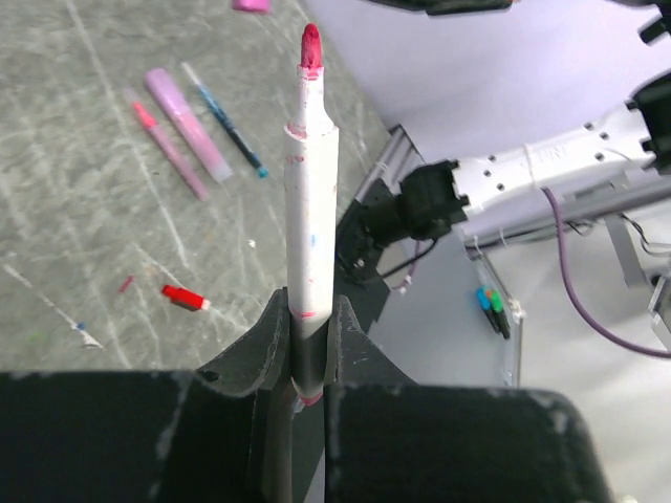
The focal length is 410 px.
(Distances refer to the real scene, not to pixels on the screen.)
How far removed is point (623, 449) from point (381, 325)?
3.899ft

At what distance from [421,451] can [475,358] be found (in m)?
0.776

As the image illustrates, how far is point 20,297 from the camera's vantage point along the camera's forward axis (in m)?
0.264

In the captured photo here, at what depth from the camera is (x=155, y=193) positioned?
0.359m

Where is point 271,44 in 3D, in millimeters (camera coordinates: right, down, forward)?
(-86, -285, 553)

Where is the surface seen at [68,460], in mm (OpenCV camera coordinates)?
(-19, 15, 30)

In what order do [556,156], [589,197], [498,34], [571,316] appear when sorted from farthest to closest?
[571,316]
[589,197]
[498,34]
[556,156]

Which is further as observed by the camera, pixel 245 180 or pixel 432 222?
pixel 432 222

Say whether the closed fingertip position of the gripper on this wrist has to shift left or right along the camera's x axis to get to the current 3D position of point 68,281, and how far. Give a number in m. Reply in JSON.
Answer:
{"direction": "left", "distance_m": 0.182}

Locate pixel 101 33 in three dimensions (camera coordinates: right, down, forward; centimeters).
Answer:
(-20.9, -19.9, 36.4)

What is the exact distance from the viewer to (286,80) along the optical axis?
1.825ft

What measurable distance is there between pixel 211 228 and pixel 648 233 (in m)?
0.770

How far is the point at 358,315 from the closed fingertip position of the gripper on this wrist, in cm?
37.4

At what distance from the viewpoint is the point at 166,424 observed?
0.103 ft

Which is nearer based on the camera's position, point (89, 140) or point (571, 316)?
point (89, 140)

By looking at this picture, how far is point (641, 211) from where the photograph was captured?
70.0 cm

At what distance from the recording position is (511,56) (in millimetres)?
653

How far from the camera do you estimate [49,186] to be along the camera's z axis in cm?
29.6

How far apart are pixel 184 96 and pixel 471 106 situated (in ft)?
1.678

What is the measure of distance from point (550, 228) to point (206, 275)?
0.661m

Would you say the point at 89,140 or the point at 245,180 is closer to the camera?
the point at 89,140

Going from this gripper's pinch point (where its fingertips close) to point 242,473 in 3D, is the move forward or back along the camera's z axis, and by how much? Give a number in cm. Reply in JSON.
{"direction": "back", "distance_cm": 9.6}

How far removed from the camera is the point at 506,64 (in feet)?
2.172

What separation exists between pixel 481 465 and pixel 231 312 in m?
0.371

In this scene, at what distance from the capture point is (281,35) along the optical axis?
0.580 metres

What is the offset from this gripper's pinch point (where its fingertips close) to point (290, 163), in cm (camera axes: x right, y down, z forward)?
(-0.3, -3.7, -6.1)

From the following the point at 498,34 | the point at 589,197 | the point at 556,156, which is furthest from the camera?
the point at 589,197
